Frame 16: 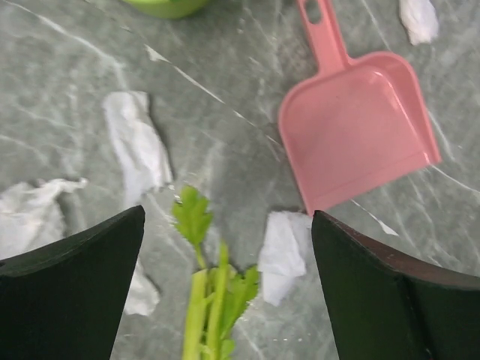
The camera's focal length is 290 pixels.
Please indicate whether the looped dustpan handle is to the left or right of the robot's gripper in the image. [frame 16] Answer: right
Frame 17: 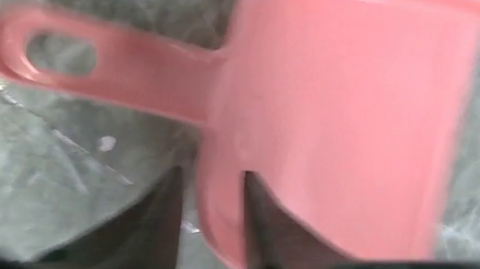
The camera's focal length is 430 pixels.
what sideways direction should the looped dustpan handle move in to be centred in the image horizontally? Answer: right
